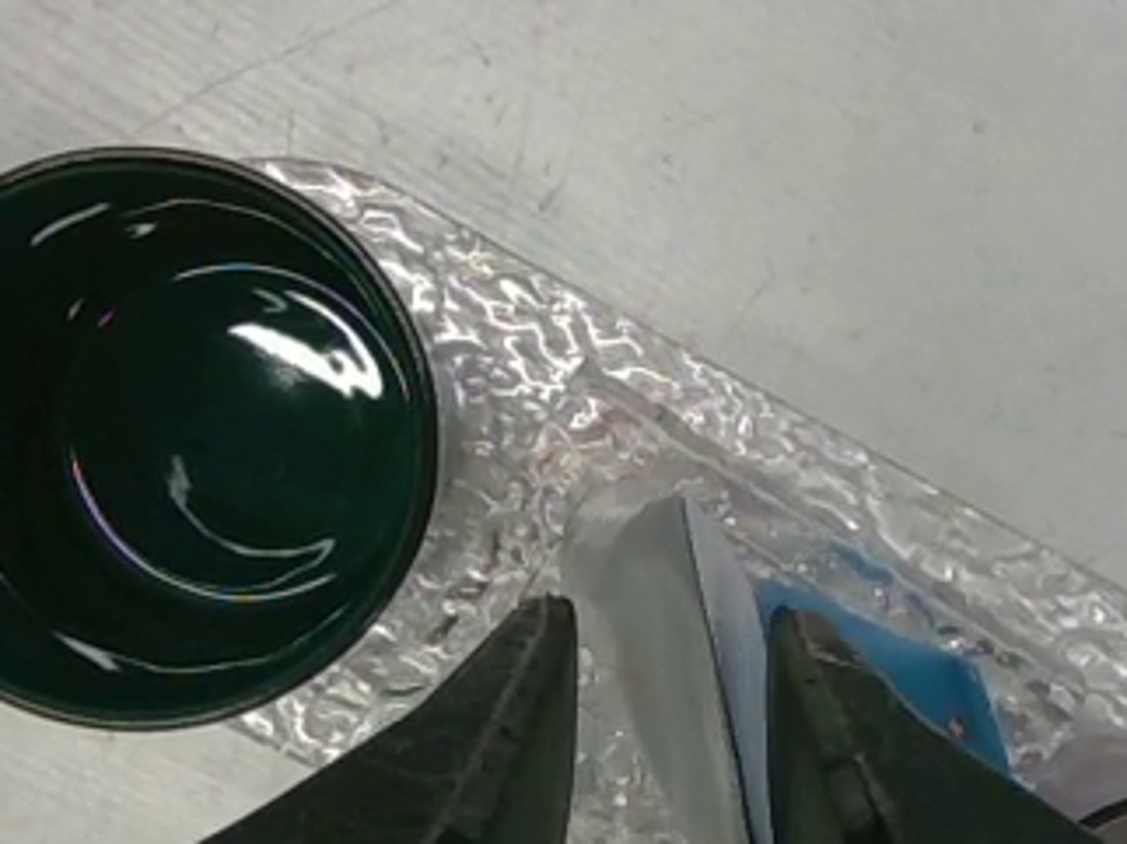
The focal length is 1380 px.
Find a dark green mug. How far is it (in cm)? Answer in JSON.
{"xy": [134, 432], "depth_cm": 28.1}
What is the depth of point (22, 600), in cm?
23.0
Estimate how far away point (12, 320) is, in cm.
23.5
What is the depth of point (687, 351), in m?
0.304
